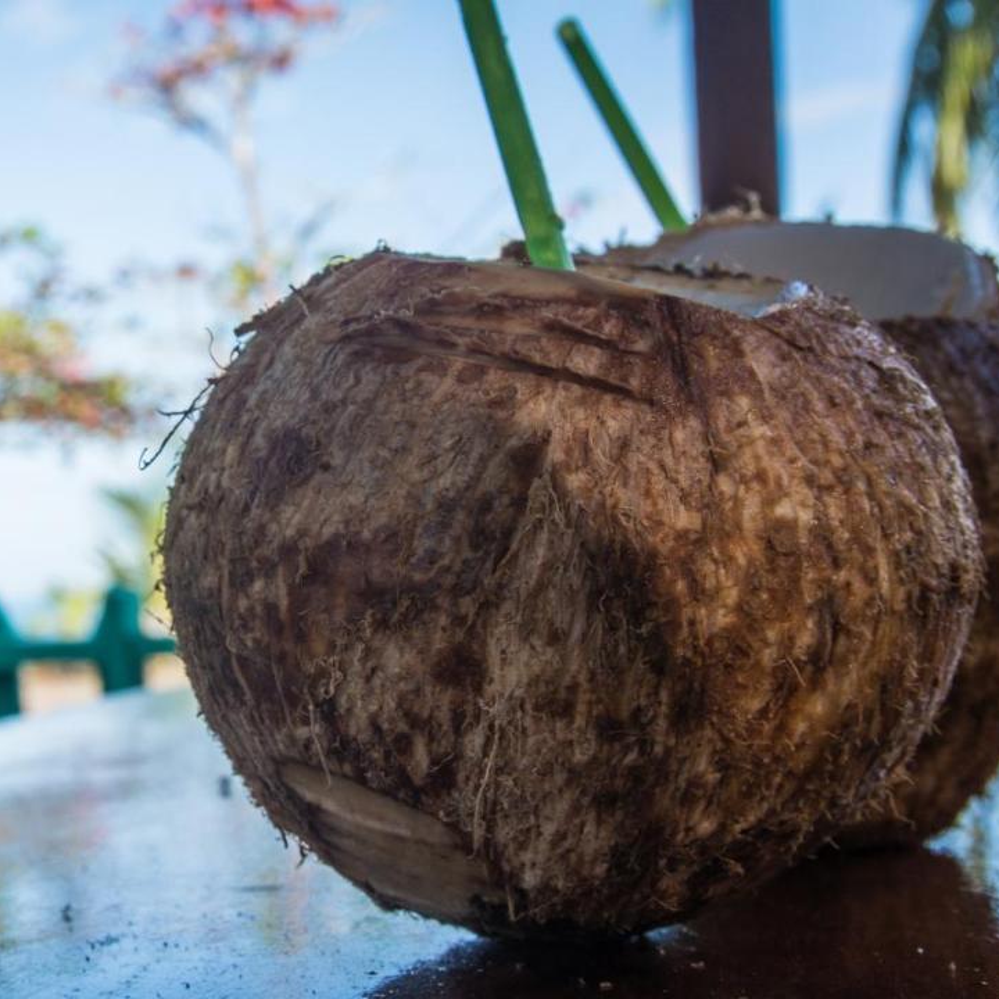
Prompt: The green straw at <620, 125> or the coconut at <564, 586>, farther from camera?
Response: the green straw

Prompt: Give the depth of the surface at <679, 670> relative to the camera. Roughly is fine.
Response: 16 inches

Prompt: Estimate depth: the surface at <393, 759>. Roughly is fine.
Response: 17 inches

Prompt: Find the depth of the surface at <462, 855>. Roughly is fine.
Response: 17 inches

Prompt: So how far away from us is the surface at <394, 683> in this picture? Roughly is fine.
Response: 16 inches

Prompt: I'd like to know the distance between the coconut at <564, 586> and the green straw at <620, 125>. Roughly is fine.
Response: 5 inches

